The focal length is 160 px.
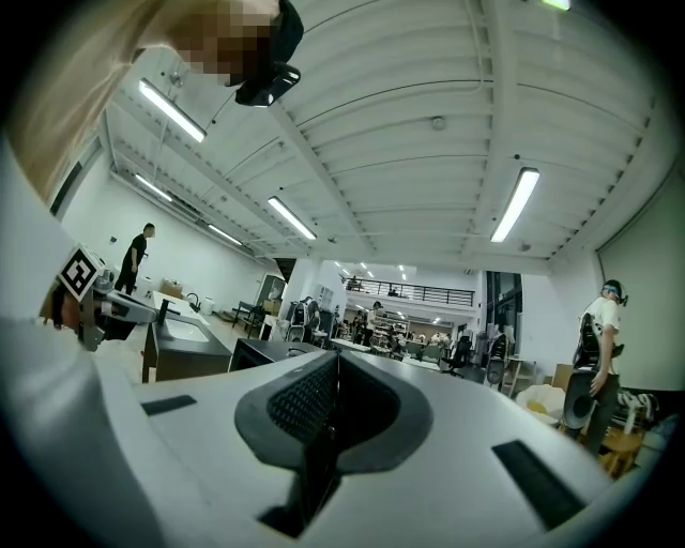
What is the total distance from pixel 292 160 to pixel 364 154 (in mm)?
933

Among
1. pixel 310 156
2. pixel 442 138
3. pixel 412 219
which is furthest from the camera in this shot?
pixel 412 219

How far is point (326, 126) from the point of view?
4.295ft

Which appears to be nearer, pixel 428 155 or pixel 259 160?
pixel 428 155

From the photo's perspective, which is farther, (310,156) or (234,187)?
(234,187)

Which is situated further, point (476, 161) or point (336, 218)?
point (336, 218)

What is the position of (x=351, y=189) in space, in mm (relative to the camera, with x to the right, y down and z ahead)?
(123, -1121, 2115)

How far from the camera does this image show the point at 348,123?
1.236 m

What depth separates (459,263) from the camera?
2.784 metres

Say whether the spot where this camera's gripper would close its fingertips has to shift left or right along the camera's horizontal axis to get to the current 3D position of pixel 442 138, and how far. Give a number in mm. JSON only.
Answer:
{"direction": "right", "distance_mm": 915}

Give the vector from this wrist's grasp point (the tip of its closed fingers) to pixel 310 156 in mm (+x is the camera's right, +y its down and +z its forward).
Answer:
(-354, -1348, 1503)

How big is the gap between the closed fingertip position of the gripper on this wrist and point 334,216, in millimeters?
2932

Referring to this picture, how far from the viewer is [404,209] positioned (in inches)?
85.92

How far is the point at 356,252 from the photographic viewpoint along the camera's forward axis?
3.739 metres

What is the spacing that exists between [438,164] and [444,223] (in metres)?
1.038

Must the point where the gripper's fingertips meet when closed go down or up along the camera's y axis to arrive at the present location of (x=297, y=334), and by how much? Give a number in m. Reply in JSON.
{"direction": "down", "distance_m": 1.061}

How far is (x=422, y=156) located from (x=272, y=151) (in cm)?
178.4

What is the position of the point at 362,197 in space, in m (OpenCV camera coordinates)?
(0.279, -1.049, 2.199)

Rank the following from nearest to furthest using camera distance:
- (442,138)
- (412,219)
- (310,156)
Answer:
1. (442,138)
2. (310,156)
3. (412,219)

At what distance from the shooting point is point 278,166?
1.957 m

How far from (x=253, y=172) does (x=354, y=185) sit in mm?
1630

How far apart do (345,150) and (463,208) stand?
1646 millimetres

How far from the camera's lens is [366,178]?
1.848m

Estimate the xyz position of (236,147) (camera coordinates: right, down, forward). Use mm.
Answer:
(-1468, -1704, 1677)

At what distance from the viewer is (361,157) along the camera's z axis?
1588mm

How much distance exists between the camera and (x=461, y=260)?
2.780 metres

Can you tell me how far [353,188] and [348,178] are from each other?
0.191 m
